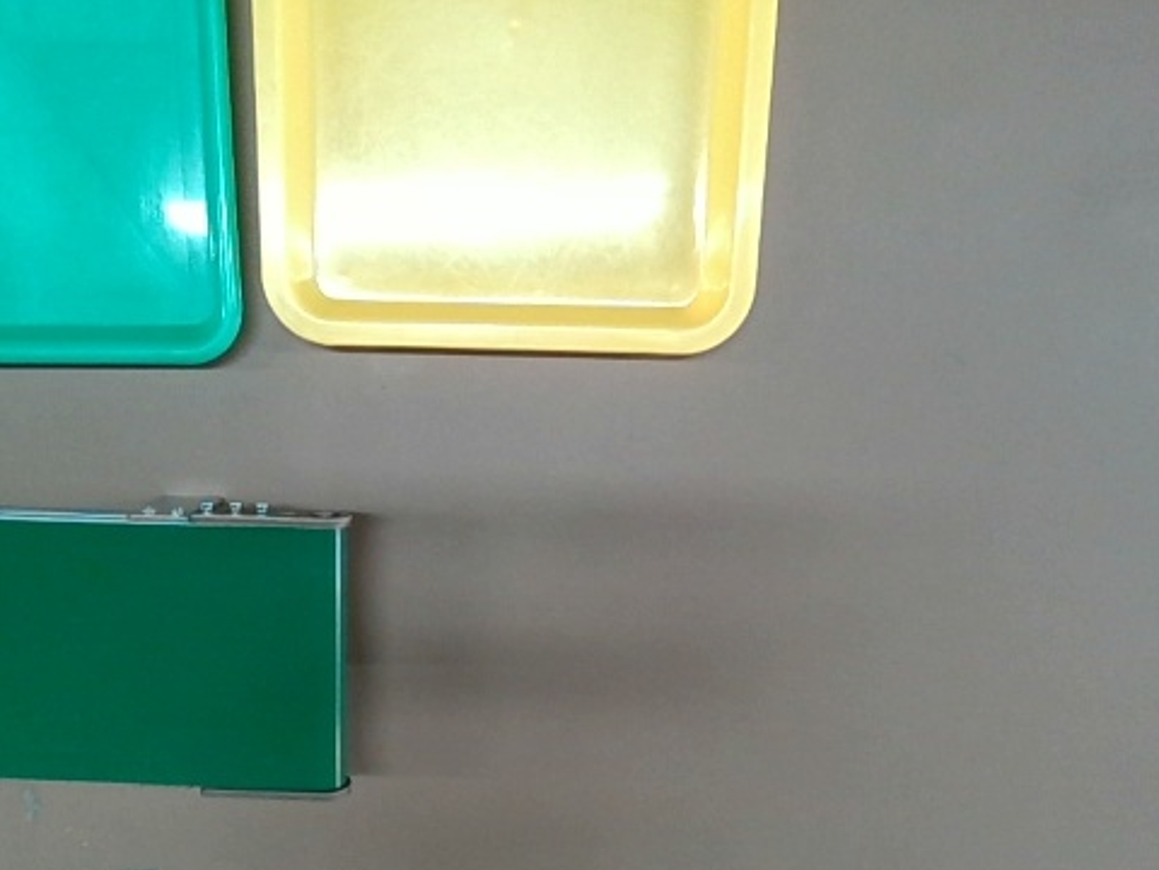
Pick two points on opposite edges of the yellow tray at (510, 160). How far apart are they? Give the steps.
Physical span ≈ 26.5 cm
Opposite edges: (261, 166), (761, 166)
Span in pixels = 761 - 261 = 500 px
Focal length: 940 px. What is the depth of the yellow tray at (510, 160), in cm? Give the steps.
Depth = focal length * physical span / span in pixels = 940 * 26.5 / 500 = 49.8 cm
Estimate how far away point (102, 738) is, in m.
0.512
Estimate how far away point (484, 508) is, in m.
0.553
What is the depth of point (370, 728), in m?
0.585
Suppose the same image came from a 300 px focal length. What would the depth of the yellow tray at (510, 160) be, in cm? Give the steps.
Depth = focal length * physical span / span in pixels = 300 * 26.5 / 500 = 15.9 cm
